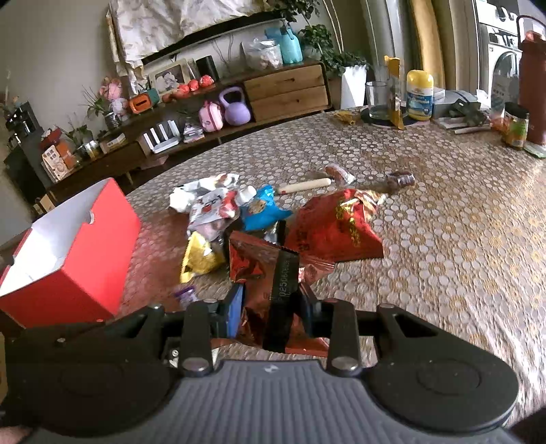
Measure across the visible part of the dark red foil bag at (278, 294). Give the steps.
Physical size ≈ 5.7 cm
Edges: (274, 351), (282, 247)
Size in the image = √((282 - 274)² + (351 - 247)²) = 104 px
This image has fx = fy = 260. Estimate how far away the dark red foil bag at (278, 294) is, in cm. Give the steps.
Distance = focal length × physical size / size in the image = 260 × 5.7 / 104 = 14.2 cm
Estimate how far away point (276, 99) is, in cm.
149.9
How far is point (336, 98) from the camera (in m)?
1.54
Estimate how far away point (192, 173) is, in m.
0.53
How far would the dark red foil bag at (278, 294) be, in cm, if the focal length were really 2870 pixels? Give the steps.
Distance = focal length × physical size / size in the image = 2870 × 5.7 / 104 = 157.3 cm
